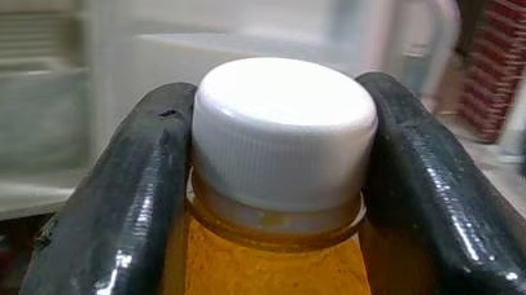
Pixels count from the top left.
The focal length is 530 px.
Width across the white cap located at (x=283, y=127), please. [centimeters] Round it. Around 3 centimeters across.
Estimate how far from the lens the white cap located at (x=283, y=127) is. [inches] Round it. 3 inches from the camera.
